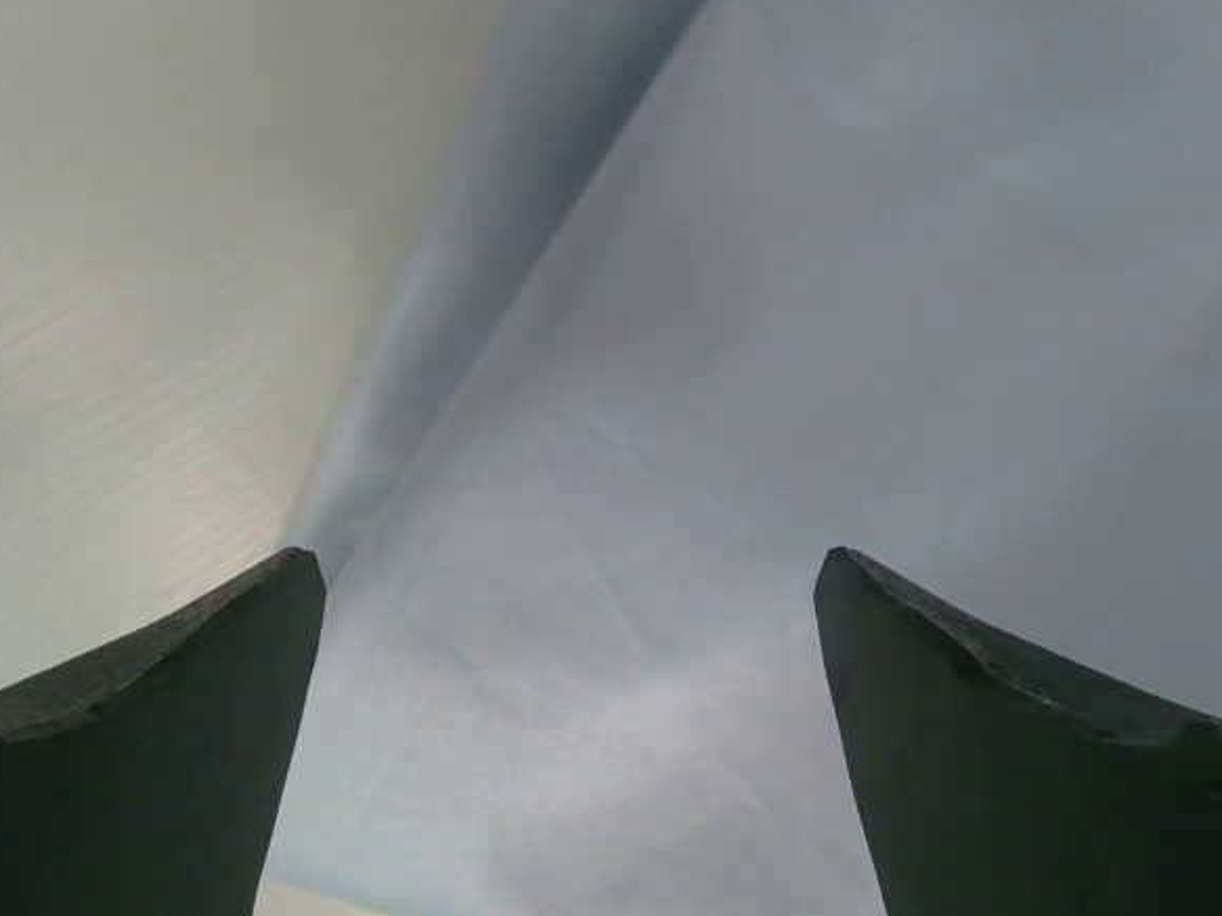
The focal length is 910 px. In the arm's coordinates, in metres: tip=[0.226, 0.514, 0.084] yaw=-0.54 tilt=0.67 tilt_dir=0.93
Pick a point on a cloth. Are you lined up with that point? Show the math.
Cloth: at (982, 304)
Going straight down, the gripper lands at: (548, 464)
Gap right in the image ≈ 0.107 m
Gap up in the image ≈ 0.038 m
Image right, in the arm's axes = (cos(yaw), sin(yaw)) = (cos(-0.54), sin(-0.54)) = (0.858, -0.514)
Image up, in the arm's axes = (-sin(yaw), cos(yaw)) = (0.514, 0.858)
Move = gap right × image right + gap up × image up = 0.107 × (0.858, -0.514) + 0.038 × (0.514, 0.858) = (0.111, -0.022) m
Target = tip + move = (0.226, 0.514) + (0.111, -0.022) = (0.337, 0.492) m
Distance to move = √(0.111² + (-0.022)²) = 0.113 m
Lined up (within 0.02 m)? 0.113 ≥ 0.02, so no
